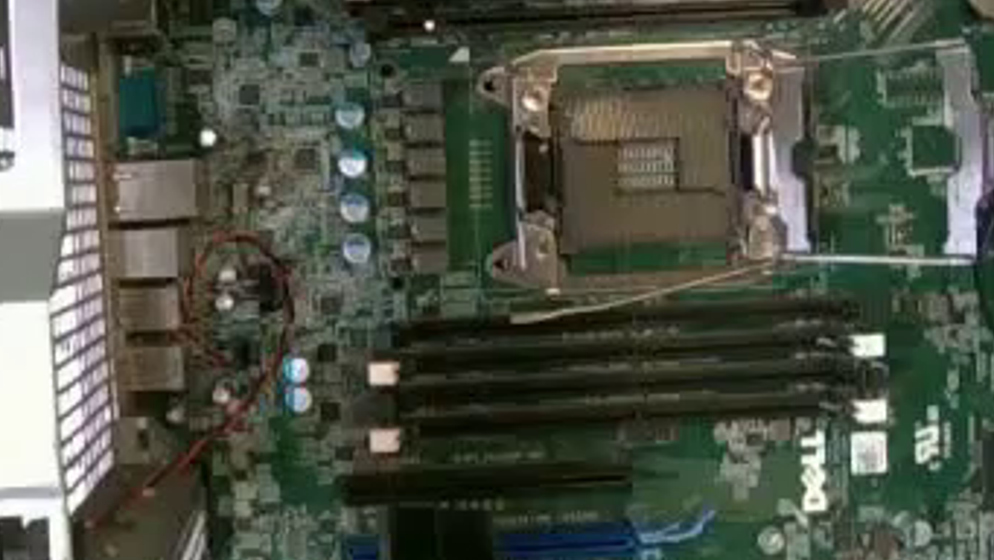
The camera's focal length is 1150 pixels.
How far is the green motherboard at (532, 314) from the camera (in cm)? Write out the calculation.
Physical span ≈ 24.9 cm
Edge pixels: (186, 324), (976, 303)
Apparent span = √((976 − 186)² + (324 − 303)²) = 790 px
Depth = focal length × physical span ÷ apparent span = 1150 × 24.9 ÷ 790 = 36.2 cm
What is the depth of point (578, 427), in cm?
36.1
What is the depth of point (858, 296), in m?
0.361
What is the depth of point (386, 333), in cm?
35.3
